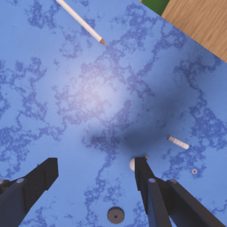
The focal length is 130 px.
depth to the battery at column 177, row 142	26.5cm
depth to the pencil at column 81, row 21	24.2cm
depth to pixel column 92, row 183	29.5cm
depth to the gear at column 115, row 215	30.3cm
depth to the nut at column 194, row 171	28.2cm
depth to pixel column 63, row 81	26.7cm
